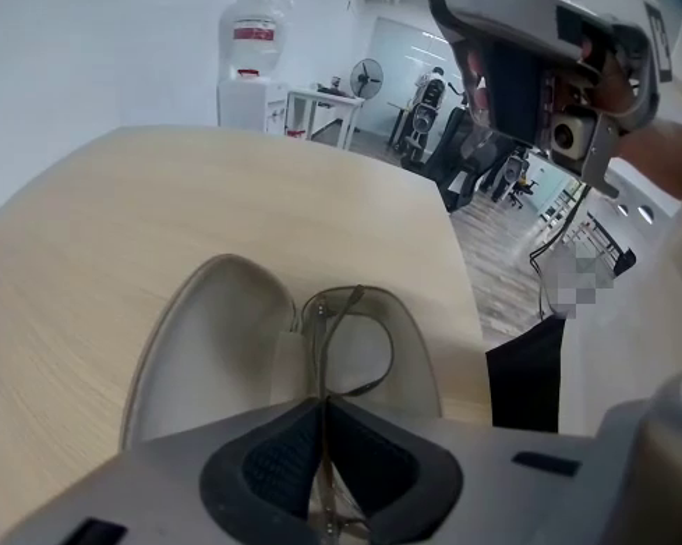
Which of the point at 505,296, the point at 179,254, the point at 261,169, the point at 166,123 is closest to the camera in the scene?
the point at 179,254

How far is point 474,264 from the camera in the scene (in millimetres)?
1686

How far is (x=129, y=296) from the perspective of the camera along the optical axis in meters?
0.127

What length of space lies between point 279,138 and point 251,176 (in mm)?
211

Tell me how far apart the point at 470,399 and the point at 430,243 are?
0.192m

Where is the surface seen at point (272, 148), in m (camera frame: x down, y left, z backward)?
(-0.251, 0.131, -0.376)

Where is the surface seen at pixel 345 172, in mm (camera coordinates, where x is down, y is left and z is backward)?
(-179, -10, -360)

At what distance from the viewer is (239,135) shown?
1.322 ft

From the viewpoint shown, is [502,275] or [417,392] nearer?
[417,392]

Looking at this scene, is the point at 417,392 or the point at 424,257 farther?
the point at 424,257

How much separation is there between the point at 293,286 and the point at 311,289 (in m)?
0.016

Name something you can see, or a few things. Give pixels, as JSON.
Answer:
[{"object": "water dispenser", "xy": [250, 71]}]

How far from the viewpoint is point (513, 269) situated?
186.0cm

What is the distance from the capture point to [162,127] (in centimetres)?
40.4

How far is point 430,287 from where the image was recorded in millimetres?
217

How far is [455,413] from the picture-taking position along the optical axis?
5.31 inches

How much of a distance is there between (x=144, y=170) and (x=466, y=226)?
252.2 centimetres

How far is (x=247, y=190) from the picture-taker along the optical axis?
0.848ft
